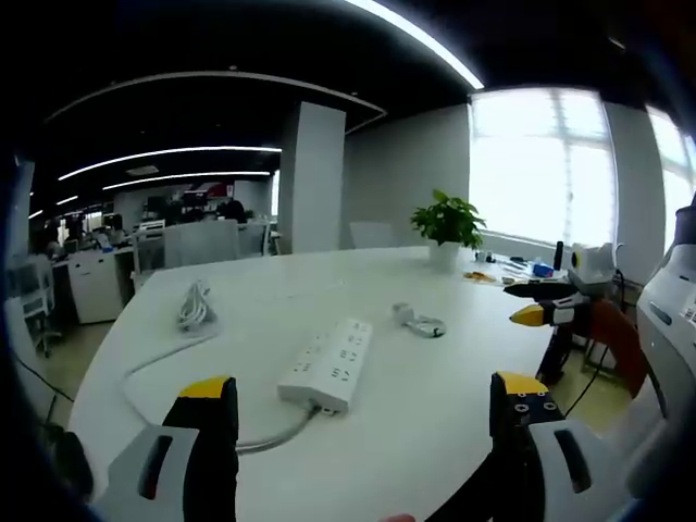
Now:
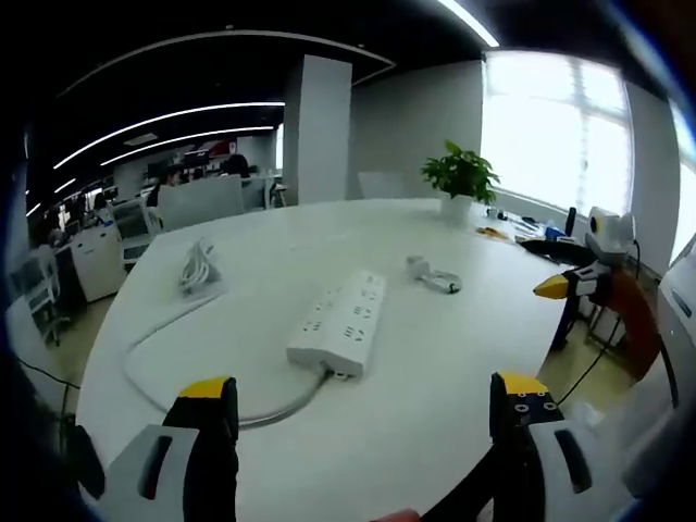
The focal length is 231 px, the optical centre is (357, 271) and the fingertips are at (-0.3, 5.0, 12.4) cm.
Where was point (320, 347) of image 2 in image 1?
[308, 385]
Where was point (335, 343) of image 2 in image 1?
[323, 382]
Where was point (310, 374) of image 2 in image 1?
[299, 409]
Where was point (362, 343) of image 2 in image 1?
[348, 382]
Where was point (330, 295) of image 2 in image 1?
[319, 340]
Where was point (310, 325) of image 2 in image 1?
[300, 366]
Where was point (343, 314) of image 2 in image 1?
[330, 357]
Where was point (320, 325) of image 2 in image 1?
[309, 366]
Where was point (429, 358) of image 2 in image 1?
[412, 396]
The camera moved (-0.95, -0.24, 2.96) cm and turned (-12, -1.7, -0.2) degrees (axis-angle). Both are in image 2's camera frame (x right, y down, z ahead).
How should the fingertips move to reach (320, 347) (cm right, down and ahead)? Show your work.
In image 1: (308, 385)
Lens distortion: too large to triangulate
Estimated depth ≈ 23.4 cm
Right of the camera ≈ -4.0 cm
Down from the camera ≈ 8.0 cm
From the fingertips = (right, down, depth) − fingertips = (-4.0, 8.0, 23.4) − (-0.3, 5.0, 12.4) = (-3.7, 3.0, 11.0) cm
Between the fingers? no
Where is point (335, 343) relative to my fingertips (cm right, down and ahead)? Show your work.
In image 1: (323, 382)
Lens distortion: too large to triangulate
Estimated depth ≈ 24.3 cm
Right of the camera ≈ -2.4 cm
Down from the camera ≈ 7.8 cm
From the fingertips = (right, down, depth) − fingertips = (-2.4, 7.8, 24.3) − (-0.3, 5.0, 12.4) = (-2.1, 2.8, 11.9) cm
Between the fingers? no
